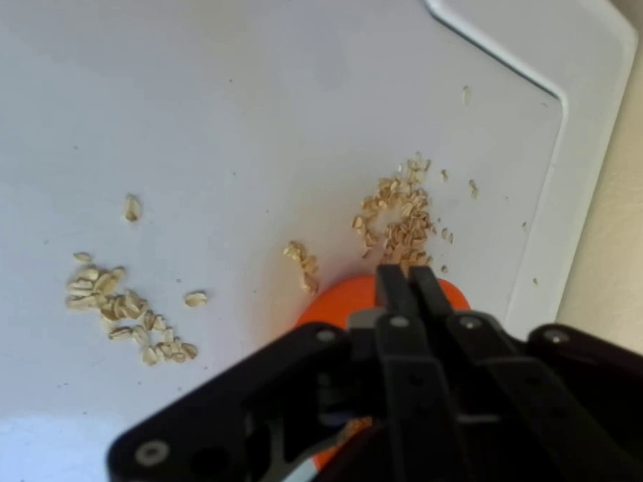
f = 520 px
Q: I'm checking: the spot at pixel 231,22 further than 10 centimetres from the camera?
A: yes
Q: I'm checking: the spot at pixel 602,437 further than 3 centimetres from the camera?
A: yes
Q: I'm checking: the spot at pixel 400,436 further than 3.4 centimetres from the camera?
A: yes
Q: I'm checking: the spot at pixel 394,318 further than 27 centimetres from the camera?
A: no
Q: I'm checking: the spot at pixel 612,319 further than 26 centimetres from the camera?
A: yes
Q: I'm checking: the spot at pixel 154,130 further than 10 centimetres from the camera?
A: yes
